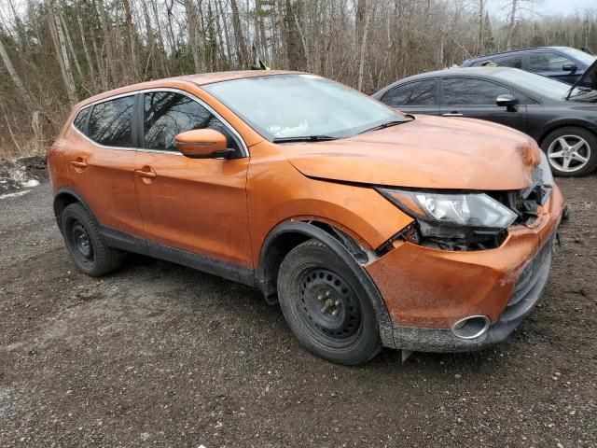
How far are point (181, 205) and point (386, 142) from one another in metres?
1.48

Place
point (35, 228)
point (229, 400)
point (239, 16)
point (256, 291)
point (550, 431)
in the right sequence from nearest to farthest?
point (550, 431), point (229, 400), point (256, 291), point (35, 228), point (239, 16)

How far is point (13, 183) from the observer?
9.62 meters

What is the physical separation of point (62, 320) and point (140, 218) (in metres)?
1.03

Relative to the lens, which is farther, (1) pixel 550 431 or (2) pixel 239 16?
(2) pixel 239 16

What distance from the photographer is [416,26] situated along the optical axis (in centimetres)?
2355

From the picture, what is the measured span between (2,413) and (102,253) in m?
1.82

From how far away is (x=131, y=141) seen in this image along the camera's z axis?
3.79 meters

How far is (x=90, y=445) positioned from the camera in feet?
8.03

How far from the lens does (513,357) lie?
270 cm

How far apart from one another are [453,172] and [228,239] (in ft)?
4.94

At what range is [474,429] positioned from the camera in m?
2.25

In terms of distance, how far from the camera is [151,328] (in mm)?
3549

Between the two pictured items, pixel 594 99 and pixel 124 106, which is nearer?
pixel 124 106

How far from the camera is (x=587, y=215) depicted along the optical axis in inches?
185

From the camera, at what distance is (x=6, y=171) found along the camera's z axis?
9812 mm

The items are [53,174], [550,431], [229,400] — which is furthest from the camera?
[53,174]

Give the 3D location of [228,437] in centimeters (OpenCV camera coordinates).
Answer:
(-35, 106, 239)

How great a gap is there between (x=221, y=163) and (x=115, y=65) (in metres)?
11.4

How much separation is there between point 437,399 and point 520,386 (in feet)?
1.43

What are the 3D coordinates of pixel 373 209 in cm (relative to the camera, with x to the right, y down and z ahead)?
(36, -7, 234)

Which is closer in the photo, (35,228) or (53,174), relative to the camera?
(53,174)

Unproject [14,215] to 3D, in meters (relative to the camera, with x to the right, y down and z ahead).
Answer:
(-4.40, -0.14, 7.48)
